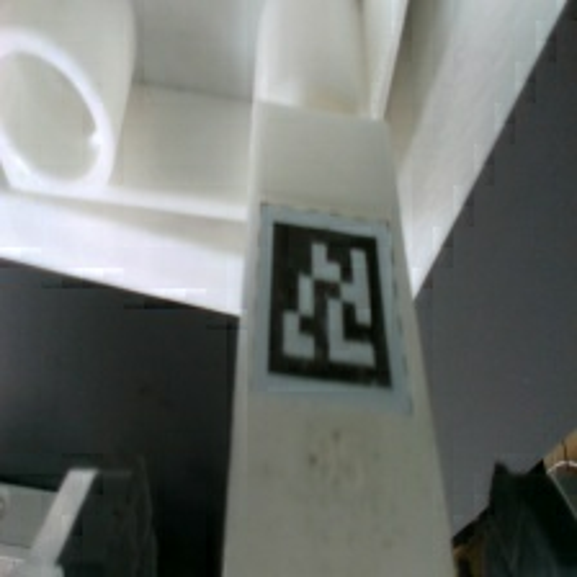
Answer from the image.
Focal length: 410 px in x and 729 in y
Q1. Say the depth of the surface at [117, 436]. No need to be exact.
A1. roughly 28 cm

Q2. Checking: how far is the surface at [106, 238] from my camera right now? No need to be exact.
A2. roughly 13 cm

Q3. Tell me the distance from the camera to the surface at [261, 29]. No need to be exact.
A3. roughly 12 cm

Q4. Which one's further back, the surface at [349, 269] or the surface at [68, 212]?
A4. the surface at [68, 212]

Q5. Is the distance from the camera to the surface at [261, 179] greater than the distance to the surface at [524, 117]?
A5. nope

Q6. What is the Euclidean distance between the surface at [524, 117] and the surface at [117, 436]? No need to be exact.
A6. roughly 26 cm

